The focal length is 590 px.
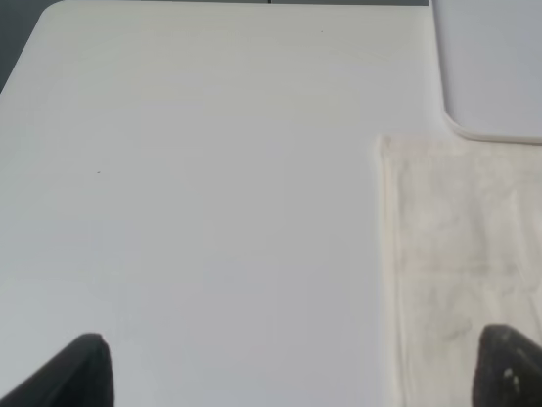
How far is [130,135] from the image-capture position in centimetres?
52.2

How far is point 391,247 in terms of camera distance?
444 millimetres

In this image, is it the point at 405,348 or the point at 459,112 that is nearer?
the point at 405,348

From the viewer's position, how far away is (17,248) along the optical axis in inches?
17.47

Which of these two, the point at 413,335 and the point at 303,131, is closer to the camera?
the point at 413,335

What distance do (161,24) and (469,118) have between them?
0.325 metres

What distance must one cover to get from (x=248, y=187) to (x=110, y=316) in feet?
0.494

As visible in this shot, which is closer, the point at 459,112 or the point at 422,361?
the point at 422,361

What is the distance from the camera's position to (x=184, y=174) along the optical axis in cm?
49.3

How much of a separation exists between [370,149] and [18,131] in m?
0.307

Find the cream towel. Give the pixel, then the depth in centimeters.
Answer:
(481, 283), 42.2 centimeters

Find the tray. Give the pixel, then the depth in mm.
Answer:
[511,58], 591 mm

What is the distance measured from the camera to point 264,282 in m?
0.426

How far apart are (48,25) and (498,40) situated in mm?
461

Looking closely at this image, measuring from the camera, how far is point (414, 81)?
1.884 ft

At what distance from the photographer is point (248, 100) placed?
0.555m

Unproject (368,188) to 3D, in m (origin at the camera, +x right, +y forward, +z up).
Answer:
(0.080, 0.486, 0.012)

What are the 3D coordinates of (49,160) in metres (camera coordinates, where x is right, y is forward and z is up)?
(-0.185, 0.500, 0.036)

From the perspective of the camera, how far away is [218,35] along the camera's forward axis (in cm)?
61.6
